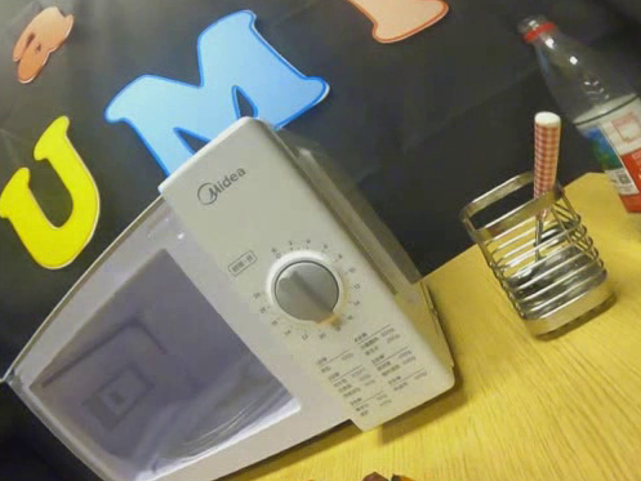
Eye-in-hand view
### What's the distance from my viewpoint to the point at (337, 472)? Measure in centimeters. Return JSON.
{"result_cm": 24.4}

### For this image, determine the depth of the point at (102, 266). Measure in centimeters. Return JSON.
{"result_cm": 26.6}

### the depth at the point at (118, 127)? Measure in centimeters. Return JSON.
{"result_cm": 69.2}

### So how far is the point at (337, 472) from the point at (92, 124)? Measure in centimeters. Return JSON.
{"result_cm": 78.3}

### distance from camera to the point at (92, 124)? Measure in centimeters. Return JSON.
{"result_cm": 70.4}

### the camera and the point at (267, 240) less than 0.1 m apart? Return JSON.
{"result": false}

